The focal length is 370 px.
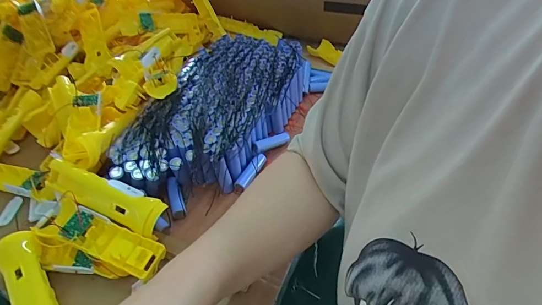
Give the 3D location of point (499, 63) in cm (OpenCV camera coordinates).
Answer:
(12.0, -4.7, 19.4)

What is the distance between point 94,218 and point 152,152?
4.40 inches

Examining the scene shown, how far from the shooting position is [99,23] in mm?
771

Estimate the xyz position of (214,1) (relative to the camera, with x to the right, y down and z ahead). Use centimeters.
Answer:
(-15.3, -41.1, 100.0)

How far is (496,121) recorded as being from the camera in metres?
0.187

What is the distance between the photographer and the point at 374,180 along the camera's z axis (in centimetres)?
26.9

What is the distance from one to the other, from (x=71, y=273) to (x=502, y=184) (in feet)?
1.486

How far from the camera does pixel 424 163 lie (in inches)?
8.90

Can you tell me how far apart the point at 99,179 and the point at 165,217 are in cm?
9.3

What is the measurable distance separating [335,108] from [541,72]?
17.3cm

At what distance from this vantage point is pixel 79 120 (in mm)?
519

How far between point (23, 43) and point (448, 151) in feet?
2.551

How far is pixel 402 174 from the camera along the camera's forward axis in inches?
9.47

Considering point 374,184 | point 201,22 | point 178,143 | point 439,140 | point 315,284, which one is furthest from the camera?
point 201,22

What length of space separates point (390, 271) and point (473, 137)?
10.2cm

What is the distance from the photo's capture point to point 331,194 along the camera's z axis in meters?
0.369

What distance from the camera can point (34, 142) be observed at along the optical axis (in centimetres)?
62.2

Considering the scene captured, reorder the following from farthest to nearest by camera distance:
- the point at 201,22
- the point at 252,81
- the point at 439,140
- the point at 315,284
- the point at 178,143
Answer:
the point at 201,22
the point at 252,81
the point at 178,143
the point at 315,284
the point at 439,140

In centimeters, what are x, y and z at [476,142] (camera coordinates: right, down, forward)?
(10.9, -0.5, 19.5)

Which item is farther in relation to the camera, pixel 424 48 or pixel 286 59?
pixel 286 59

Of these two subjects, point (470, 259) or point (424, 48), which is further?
point (424, 48)

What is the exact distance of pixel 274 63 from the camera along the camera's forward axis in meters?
0.661

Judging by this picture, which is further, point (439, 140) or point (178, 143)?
point (178, 143)
